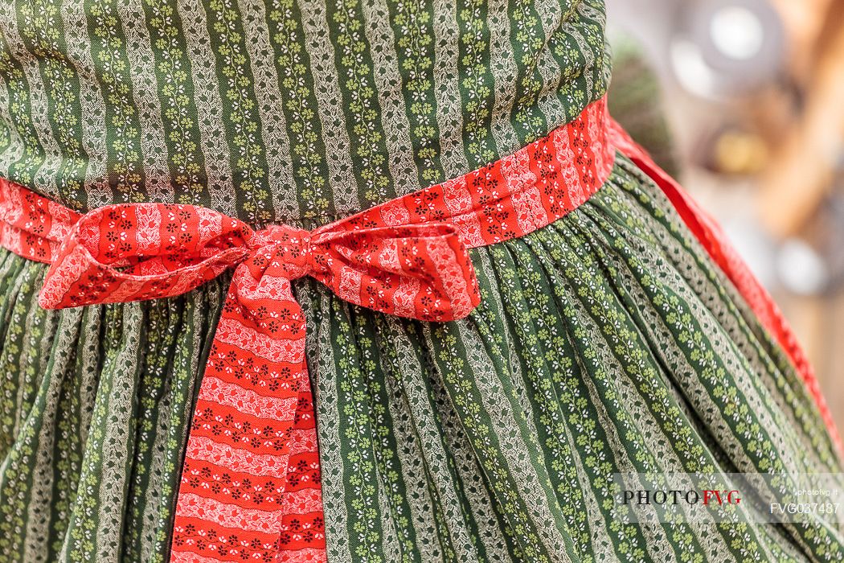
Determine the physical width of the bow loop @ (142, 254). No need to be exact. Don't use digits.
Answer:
Five centimetres.
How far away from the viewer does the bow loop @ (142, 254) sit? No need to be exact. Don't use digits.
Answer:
Sixty-three centimetres.
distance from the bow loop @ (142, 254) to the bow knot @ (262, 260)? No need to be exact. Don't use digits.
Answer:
Six centimetres.
